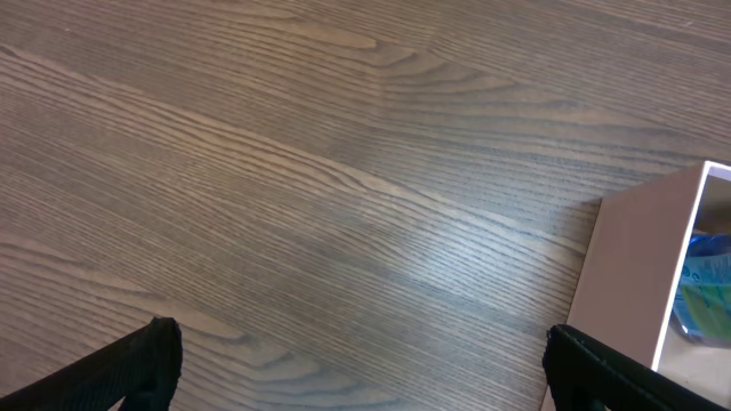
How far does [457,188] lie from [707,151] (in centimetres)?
21.0

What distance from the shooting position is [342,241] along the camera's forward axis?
314 mm

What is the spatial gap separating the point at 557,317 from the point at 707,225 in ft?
0.432

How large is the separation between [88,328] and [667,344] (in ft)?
1.546

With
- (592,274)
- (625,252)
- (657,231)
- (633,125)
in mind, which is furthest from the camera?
(633,125)

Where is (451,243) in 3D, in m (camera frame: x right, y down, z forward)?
(0.070, 0.030, 0.307)

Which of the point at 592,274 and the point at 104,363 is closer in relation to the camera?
the point at 104,363

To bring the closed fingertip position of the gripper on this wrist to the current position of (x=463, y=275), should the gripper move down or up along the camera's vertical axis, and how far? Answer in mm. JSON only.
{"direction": "down", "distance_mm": 22}

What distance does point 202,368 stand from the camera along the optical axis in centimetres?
30.3

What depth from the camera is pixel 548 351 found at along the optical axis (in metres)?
0.095

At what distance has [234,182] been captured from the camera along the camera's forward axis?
0.330 metres

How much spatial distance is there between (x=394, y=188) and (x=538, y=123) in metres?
0.138

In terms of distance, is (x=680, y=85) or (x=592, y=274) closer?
(x=592, y=274)

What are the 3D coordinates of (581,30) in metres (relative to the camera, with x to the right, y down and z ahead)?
(0.195, -0.161, 0.334)

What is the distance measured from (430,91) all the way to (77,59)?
349 millimetres

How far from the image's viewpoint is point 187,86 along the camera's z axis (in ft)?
1.150

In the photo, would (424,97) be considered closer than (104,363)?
No

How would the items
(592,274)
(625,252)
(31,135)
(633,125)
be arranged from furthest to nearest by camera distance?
1. (31,135)
2. (633,125)
3. (592,274)
4. (625,252)

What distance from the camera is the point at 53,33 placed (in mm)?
372

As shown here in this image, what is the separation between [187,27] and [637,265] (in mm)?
427

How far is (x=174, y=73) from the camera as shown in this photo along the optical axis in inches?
13.94

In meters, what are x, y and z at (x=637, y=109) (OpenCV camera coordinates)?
(0.234, -0.085, 0.317)

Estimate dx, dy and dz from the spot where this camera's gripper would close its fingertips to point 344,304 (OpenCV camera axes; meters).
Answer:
(-0.018, 0.046, 0.209)

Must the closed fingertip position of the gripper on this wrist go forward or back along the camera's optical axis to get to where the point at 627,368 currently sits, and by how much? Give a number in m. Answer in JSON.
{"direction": "back", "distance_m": 0.026}

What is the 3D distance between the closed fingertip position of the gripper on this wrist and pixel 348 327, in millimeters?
216

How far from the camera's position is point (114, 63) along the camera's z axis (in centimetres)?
36.1

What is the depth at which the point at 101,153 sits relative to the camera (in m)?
0.344
